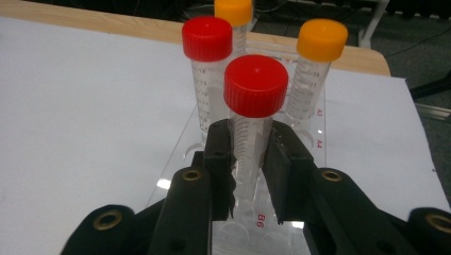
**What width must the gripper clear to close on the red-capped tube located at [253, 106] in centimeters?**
Approximately 1.6 cm.

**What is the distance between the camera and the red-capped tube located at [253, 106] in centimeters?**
Approximately 6.0 cm.

